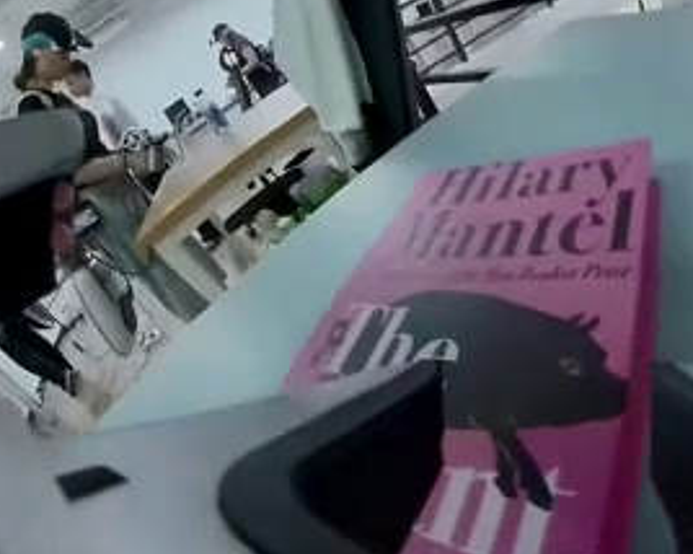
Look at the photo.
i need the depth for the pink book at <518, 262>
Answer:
It's roughly 6.2 inches from the lens.
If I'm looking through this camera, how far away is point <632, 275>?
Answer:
Estimated at 4.5 inches.
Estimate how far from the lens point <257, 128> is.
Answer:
Looks like 46.1 inches.
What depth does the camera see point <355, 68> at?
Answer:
I'd estimate 25.6 inches.
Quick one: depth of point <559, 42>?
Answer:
It's roughly 15.2 inches from the lens.
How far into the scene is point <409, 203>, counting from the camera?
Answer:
Looks like 9.8 inches.
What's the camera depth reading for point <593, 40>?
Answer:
I'd say 13.3 inches.
